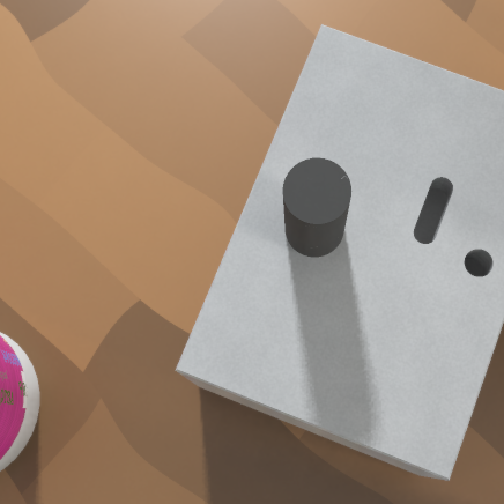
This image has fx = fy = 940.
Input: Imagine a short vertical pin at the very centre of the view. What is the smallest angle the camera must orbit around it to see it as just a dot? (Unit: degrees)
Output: 12 degrees
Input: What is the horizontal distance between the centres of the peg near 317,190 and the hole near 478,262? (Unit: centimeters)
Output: 4.5 cm
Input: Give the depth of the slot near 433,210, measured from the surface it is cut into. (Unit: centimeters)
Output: 1.1 cm
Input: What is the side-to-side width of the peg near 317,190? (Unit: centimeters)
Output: 1.6 cm
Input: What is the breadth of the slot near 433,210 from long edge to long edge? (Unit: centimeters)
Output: 0.6 cm
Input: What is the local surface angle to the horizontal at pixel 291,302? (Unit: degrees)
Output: 0 degrees
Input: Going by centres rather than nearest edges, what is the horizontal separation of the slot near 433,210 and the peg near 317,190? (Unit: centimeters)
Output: 3.3 cm
